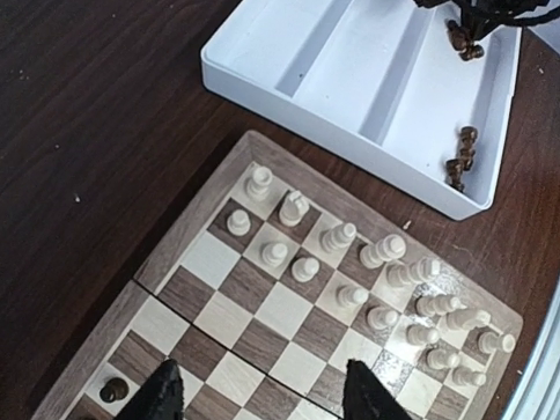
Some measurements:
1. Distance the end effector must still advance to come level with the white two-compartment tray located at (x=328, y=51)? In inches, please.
That'd be 12.3 in.
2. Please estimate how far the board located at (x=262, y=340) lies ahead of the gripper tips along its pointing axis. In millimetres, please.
That'd be 117 mm.
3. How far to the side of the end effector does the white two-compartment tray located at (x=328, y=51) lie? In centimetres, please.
That's 6.1 cm to the right.
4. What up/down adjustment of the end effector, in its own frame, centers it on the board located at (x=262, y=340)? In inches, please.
It's 4.5 in down.
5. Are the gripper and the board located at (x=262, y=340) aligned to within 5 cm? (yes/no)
no
